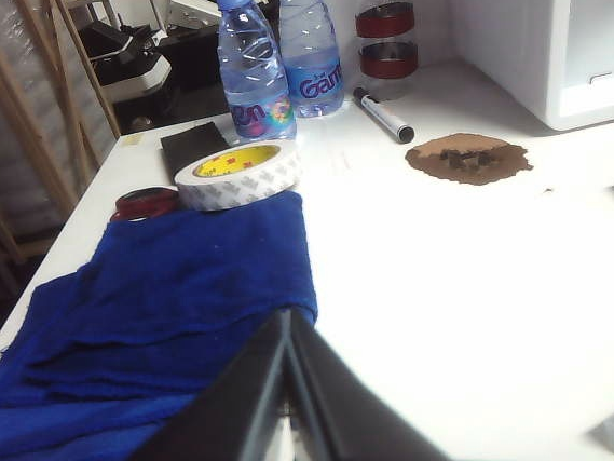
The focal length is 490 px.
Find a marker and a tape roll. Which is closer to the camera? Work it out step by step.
Marker: at (403, 132), depth: about 47.0 cm
Tape roll: at (240, 175), depth: about 40.2 cm
Depths: 40.2 < 47.0
Answer: tape roll
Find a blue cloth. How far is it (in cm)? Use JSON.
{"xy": [122, 337], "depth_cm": 29.7}
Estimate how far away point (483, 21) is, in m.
0.50
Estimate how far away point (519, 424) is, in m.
0.22
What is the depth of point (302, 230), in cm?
36.0
